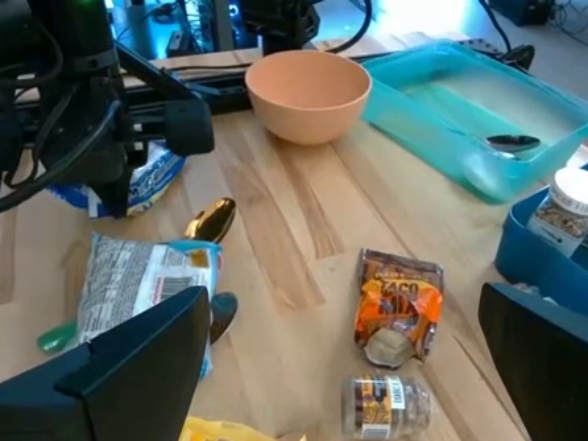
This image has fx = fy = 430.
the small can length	5.7 centimeters
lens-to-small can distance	27.7 centimeters
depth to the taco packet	34.8 centimeters
